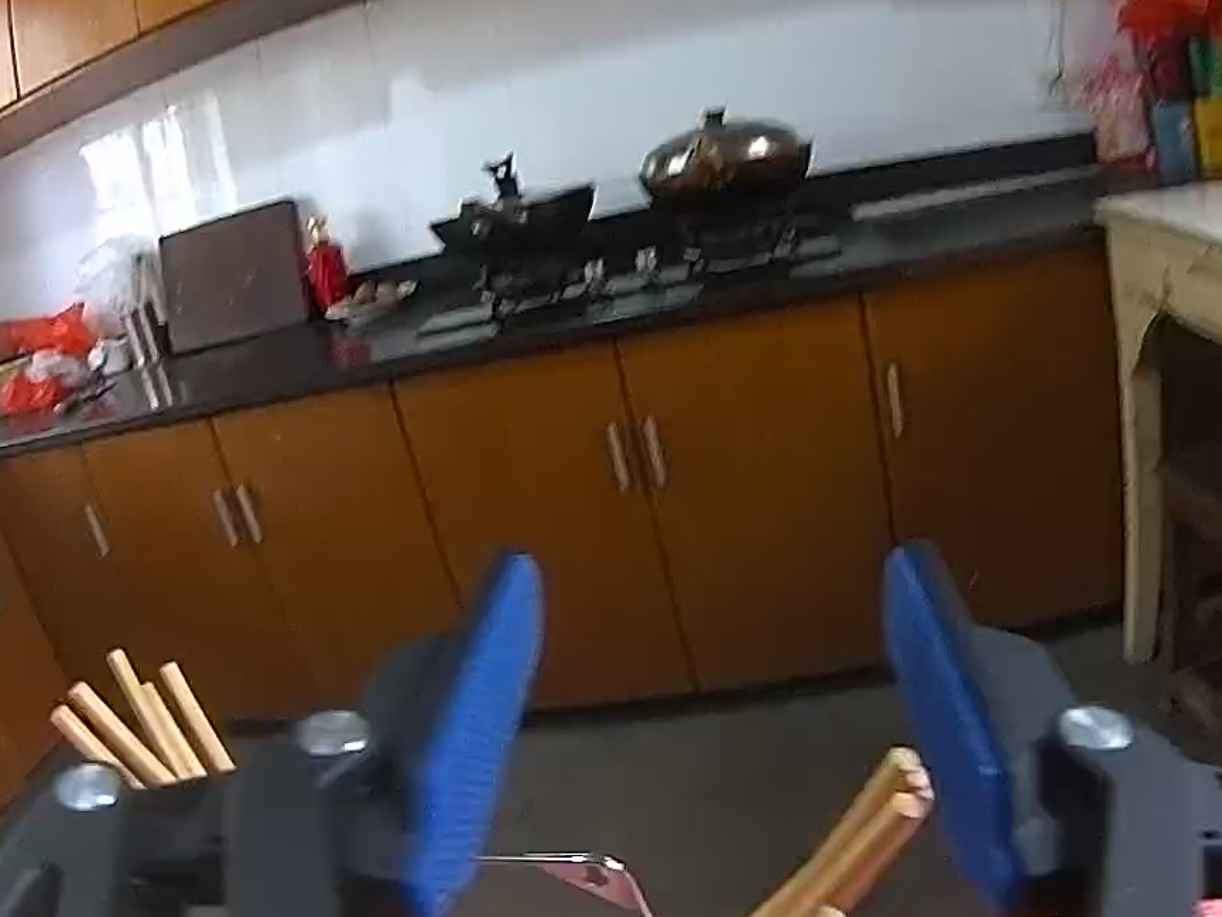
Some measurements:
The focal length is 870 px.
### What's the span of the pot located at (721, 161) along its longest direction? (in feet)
0.9 feet

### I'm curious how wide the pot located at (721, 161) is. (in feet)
0.5 feet

